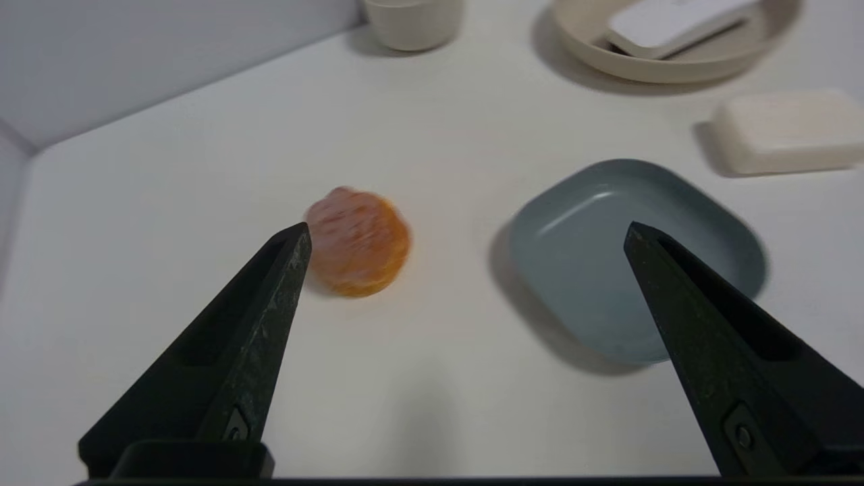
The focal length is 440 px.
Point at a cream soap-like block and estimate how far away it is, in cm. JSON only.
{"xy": [787, 131], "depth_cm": 29.6}
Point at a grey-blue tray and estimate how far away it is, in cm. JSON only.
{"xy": [594, 256], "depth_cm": 29.1}
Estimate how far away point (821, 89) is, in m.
0.311
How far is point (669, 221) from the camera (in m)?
0.293
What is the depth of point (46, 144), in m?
0.469
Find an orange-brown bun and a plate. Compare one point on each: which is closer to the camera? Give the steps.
Orange-brown bun: at (358, 244), depth ≈ 27.7 cm
Plate: at (676, 67), depth ≈ 34.8 cm
Comparison: 27.7 < 34.8
Answer: orange-brown bun
